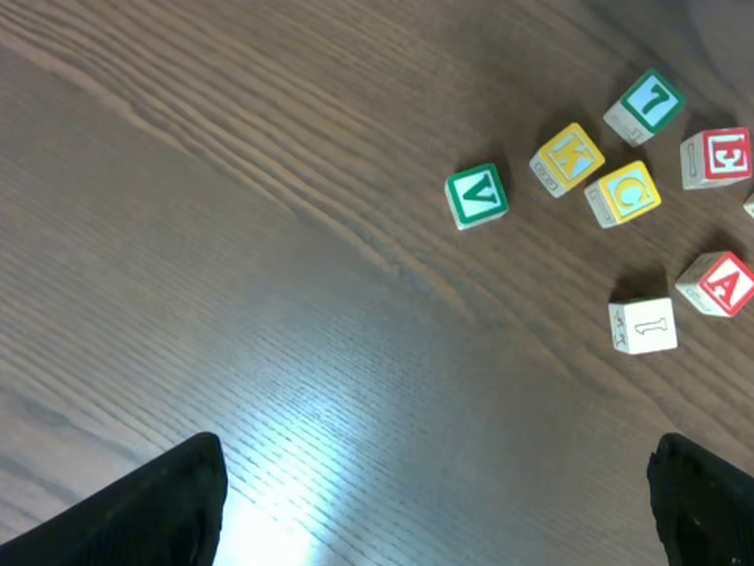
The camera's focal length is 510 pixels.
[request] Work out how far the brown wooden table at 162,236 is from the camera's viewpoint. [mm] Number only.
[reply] 331
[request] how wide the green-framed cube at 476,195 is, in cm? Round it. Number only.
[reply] 3
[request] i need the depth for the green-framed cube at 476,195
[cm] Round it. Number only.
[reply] 30
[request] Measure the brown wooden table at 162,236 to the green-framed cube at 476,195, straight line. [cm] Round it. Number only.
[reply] 21
